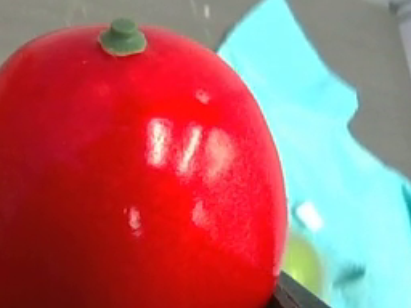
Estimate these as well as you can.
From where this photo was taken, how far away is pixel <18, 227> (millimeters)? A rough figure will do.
About 91 mm.
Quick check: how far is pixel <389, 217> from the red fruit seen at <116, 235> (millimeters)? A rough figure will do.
About 688 mm, straight-line.
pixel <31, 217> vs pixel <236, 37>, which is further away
Pixel <236, 37>, by depth.
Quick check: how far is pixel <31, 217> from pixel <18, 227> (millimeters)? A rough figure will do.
It comes to 3 mm.
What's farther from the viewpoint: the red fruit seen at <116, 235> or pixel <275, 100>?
That would be pixel <275, 100>.
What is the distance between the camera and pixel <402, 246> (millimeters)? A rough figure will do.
The depth is 741 mm.
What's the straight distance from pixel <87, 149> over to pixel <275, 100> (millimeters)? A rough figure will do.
They're about 572 mm apart.
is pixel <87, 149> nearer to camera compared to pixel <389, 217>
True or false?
True
